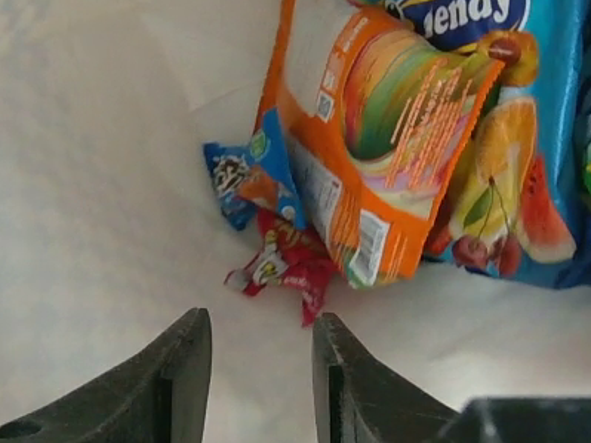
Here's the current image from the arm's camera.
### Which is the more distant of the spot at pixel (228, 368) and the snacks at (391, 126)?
the spot at pixel (228, 368)

